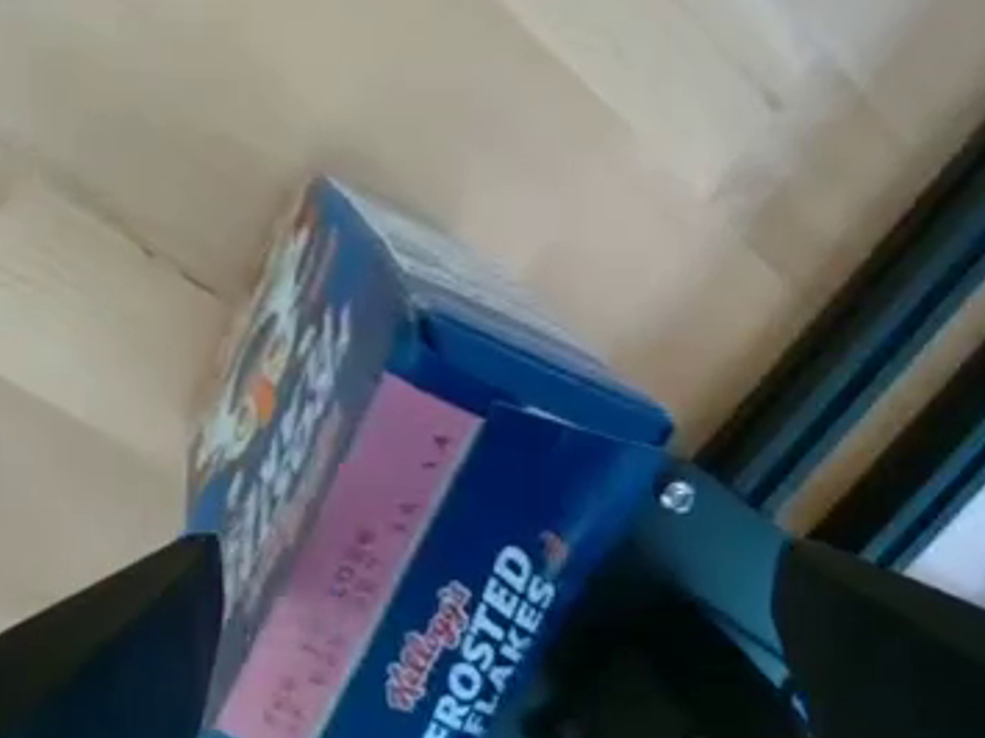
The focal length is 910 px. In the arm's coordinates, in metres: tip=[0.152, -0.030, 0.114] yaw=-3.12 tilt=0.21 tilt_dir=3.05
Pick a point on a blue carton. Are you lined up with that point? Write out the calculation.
Blue carton: pixel (423, 470)
Going straight down, the gripper lands at: (497, 551)
Error right in the picture ≈ -0.010 m
Error up in the picture ≈ 0.012 m
Picture right, in the arm's axes = (cos(yaw), sin(yaw)) = (cos(-3.12), sin(-3.12)) = (-1.000, -0.022)
Picture up, in the arm's axes = (-sin(yaw), cos(yaw)) = (0.022, -1.000)
Move = error right × picture right + error up × picture up = -0.010 × (-1.000, -0.022) + 0.012 × (0.022, -1.000) = (0.010, -0.012) m
New position = tip + move = (0.152, -0.030) + (0.010, -0.012) = (0.162, -0.042) m
Distance to move = √(0.010² + (-0.012)²) = 0.016 m
Lined up (within 0.02 m)? 0.016 < 0.02, so yes
